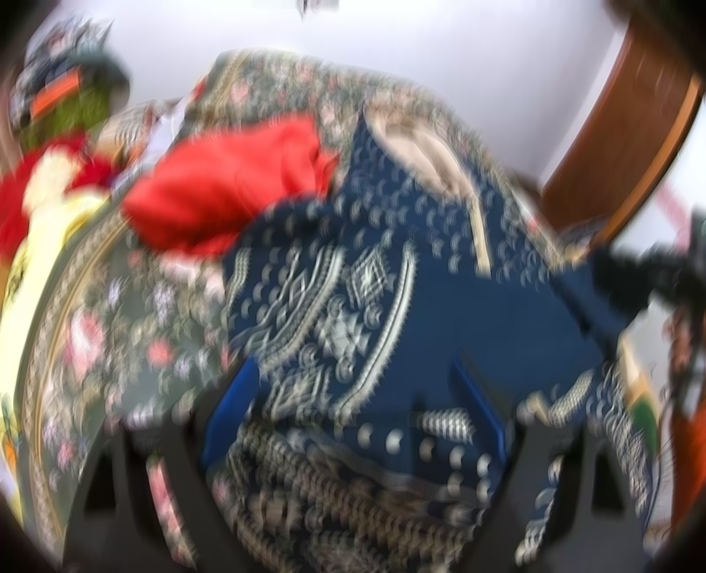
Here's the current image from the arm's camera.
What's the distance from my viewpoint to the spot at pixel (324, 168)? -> 277 mm.
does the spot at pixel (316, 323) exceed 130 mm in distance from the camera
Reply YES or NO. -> YES.
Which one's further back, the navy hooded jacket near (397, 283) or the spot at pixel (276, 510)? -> The navy hooded jacket near (397, 283).
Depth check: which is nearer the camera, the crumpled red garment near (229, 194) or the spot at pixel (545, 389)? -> The spot at pixel (545, 389).
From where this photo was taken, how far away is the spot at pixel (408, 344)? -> 188 mm.
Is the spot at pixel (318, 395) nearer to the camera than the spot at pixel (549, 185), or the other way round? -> The spot at pixel (318, 395).
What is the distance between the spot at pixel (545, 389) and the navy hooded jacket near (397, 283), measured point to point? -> 159 mm.
